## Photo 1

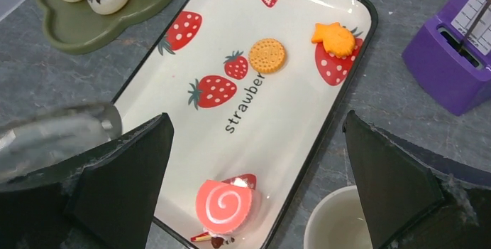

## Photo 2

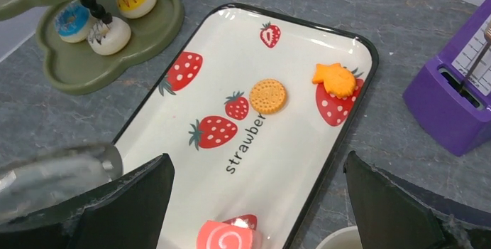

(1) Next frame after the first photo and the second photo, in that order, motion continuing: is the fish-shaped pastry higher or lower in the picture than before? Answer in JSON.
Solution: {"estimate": "lower"}
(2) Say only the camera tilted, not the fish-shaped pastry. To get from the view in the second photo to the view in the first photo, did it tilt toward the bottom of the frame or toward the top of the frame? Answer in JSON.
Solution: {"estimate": "toward the bottom of the frame"}
